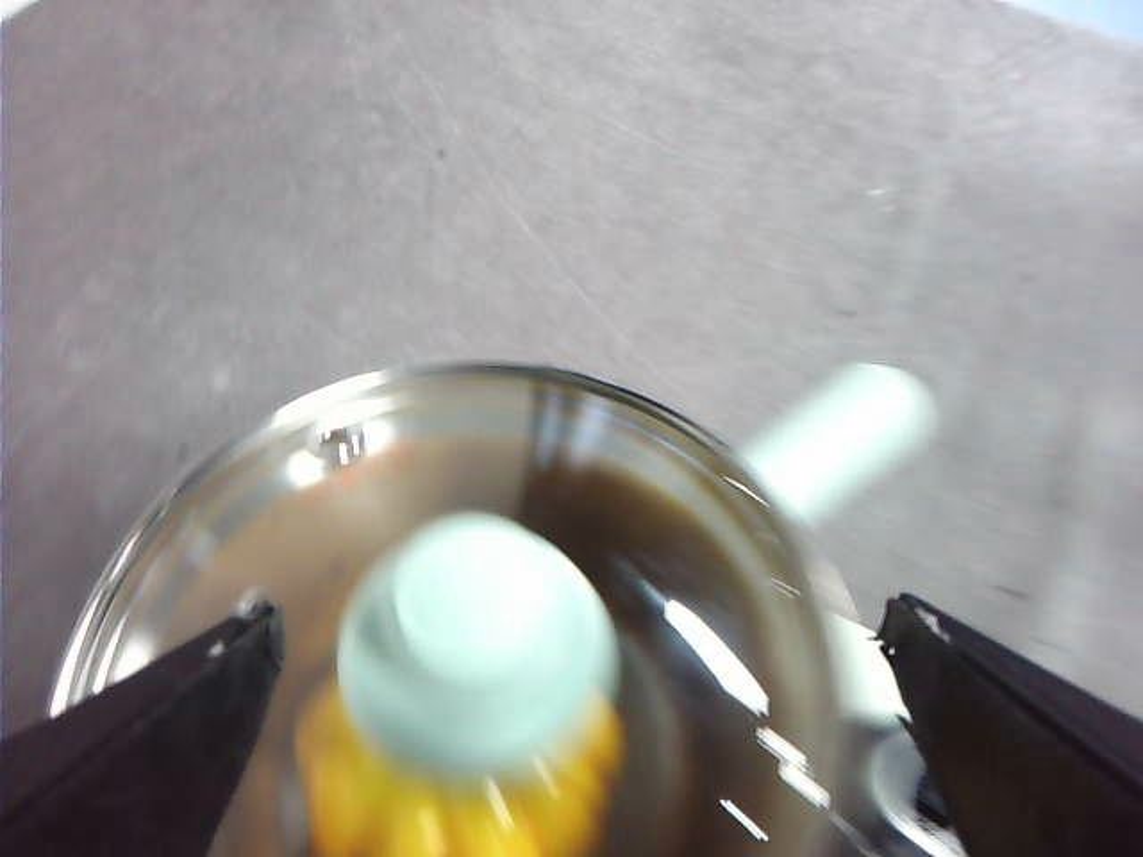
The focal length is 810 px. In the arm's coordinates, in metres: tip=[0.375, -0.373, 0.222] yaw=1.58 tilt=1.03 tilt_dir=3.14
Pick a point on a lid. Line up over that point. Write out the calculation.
Lid: at (679, 607)
Where the gripper would land: (588, 690)
Offset right in the picture ≈ 0.022 m
Offset up in the picture ≈ 0.034 m
Picture right, in the arm's axes = (cos(yaw), sin(yaw)) = (cos(1.58), sin(1.58)) = (-0.009, 1.000)
Picture up, in the arm's axes = (-sin(yaw), cos(yaw)) = (-1.000, -0.009)
Move = offset right × picture right + offset up × picture up = 0.022 × (-0.009, 1.000) + 0.034 × (-1.000, -0.009) = (-0.034, 0.022) m
Goal = tip + move = (0.375, -0.373) + (-0.034, 0.022) = (0.341, -0.351) m
Distance to move = √((-0.034)² + 0.022²) = 0.040 m
Lined up to begin with (within 0.02 m)? 0.040 ≥ 0.02, so no
